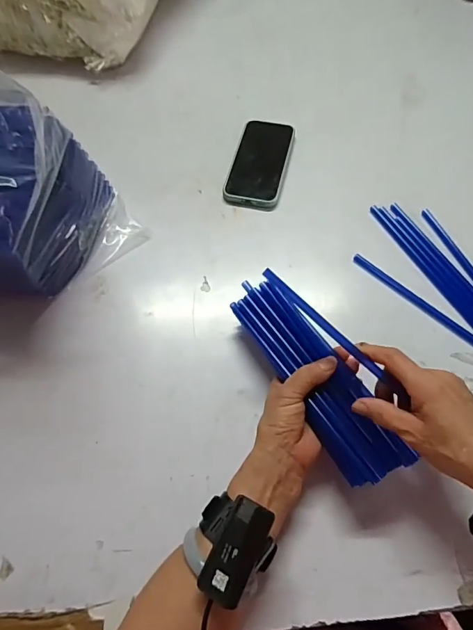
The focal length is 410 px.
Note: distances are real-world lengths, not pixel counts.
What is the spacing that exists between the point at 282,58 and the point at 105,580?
0.847 m

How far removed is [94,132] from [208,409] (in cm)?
46.8

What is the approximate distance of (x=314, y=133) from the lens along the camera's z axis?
62.5 cm

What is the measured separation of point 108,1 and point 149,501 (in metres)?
0.711

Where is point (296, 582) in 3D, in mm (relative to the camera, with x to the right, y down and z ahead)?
(54, 241, 366)

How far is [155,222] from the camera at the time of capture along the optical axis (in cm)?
55.2

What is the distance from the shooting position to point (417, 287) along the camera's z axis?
0.499 m

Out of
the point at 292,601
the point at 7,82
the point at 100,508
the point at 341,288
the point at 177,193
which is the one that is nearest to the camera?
the point at 7,82

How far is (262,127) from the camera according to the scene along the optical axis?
0.618 m

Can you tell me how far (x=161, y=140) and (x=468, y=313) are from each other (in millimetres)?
497

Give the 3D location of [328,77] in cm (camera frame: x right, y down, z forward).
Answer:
(16.0, -41.2, 70.4)

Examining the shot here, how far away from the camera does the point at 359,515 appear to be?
1.284 feet

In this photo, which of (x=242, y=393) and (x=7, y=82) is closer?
(x=7, y=82)

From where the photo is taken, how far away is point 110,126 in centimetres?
64.0

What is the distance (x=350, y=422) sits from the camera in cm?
37.1

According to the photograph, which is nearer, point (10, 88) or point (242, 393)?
point (10, 88)

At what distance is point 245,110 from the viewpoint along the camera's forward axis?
653 millimetres

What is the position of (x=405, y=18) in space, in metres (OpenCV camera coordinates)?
(0.324, -0.567, 0.776)

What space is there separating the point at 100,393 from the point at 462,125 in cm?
66.3

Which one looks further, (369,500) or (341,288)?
(341,288)

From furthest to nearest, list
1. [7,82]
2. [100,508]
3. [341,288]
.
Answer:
[341,288] > [100,508] > [7,82]

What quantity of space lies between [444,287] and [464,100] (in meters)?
0.376

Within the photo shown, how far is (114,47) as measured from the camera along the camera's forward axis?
2.240 feet
